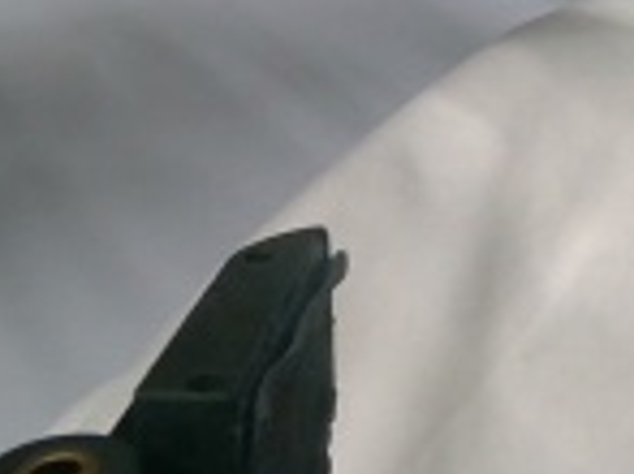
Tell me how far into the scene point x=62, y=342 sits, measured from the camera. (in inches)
About 9.0 in.

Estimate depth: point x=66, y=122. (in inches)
11.4 in.

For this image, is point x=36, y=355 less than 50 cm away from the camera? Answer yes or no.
yes

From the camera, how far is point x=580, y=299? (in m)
0.166 m, roughly.

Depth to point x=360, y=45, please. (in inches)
11.1 in, roughly.

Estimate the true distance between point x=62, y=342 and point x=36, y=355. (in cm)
approx 0.6 cm

